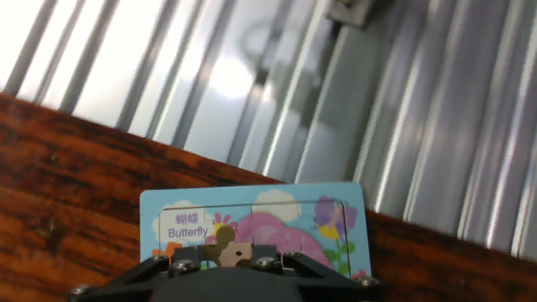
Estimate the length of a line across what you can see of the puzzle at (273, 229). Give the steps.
Physical size ≈ 14.7 cm
Edge pixels: (141, 229), (365, 229)
Size in pixels = 365 - 141 = 224 px
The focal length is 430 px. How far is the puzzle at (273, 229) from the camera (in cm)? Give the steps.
Distance = focal length · physical size / size in pixels = 430 · 14.7 / 224 = 28.2 cm
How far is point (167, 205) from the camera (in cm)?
28.4
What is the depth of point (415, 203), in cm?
29.8
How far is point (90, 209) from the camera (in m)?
0.286
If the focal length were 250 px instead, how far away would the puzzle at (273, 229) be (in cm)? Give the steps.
Distance = focal length · physical size / size in pixels = 250 · 14.7 / 224 = 16.4 cm
